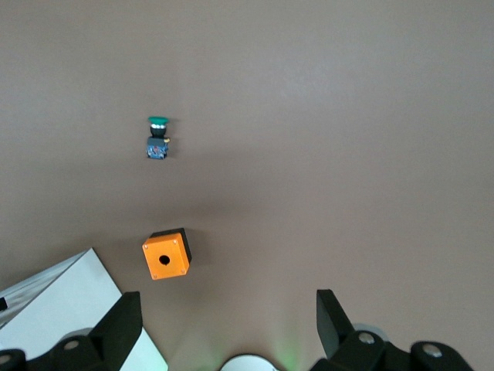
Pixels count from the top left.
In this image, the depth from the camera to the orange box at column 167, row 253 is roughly 23.2in.
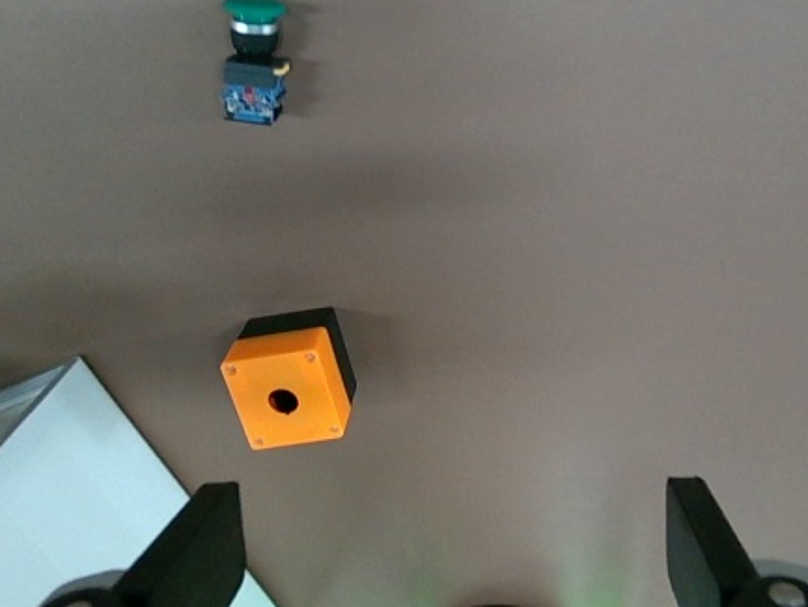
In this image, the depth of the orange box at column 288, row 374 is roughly 20.3in.
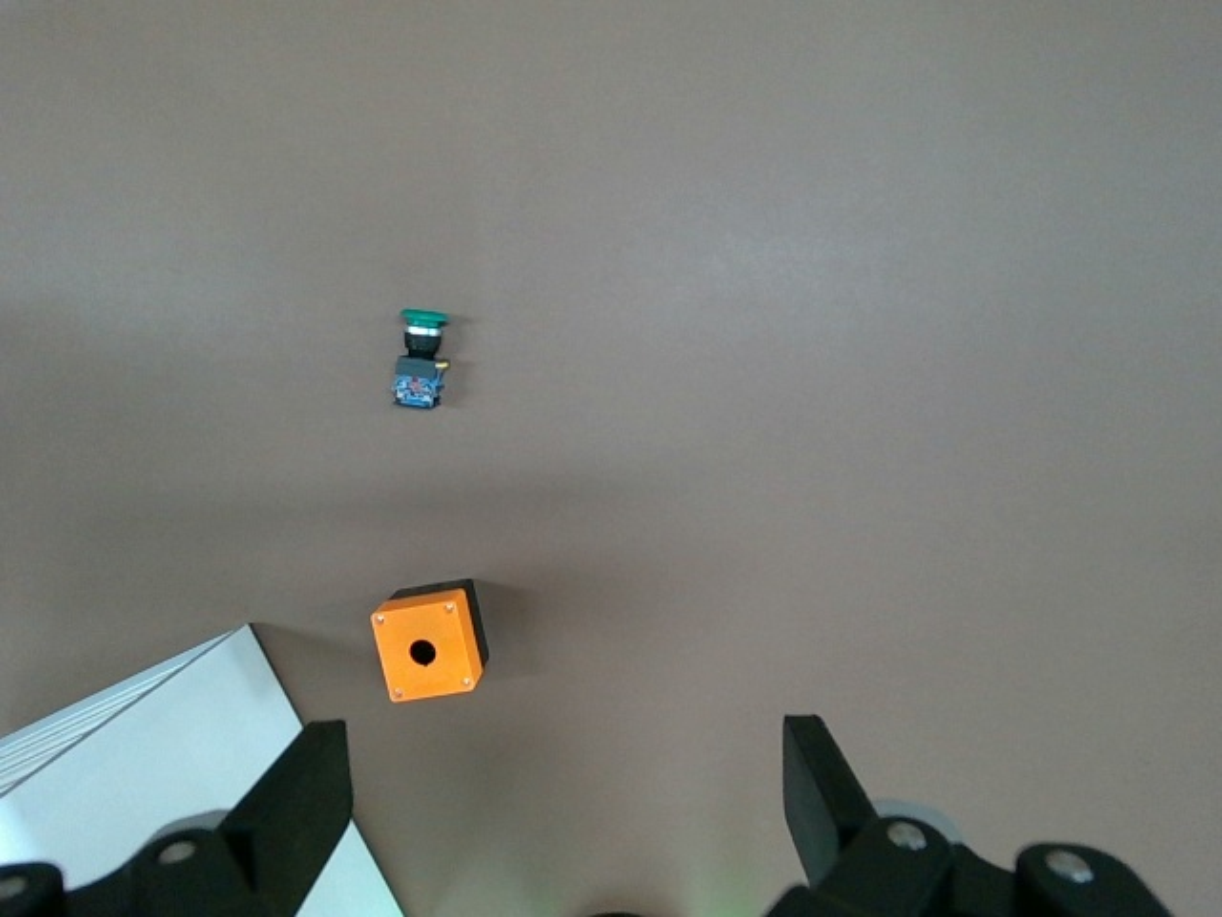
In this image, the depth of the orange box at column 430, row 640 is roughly 23.5in.
